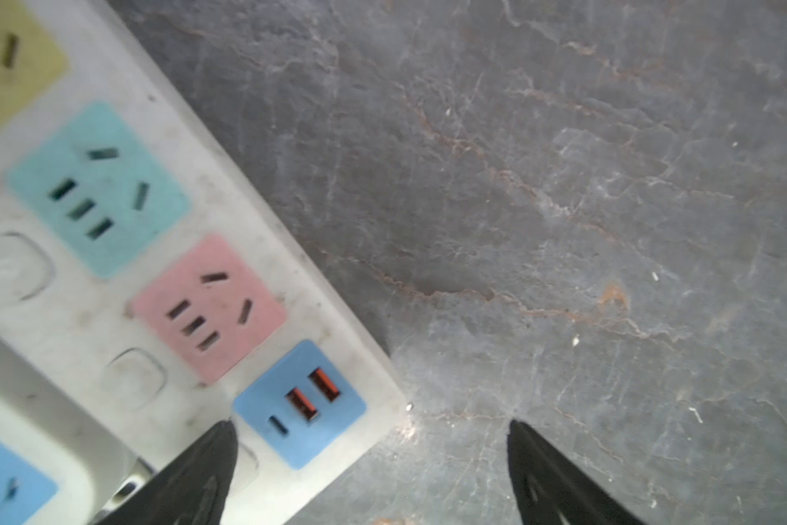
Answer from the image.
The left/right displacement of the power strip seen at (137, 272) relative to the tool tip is 3 in to the left.
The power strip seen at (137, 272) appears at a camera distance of 3 in.
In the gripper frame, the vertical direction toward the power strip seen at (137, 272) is up.
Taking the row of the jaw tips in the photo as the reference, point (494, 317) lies above it.
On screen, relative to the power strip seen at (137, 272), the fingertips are lower.
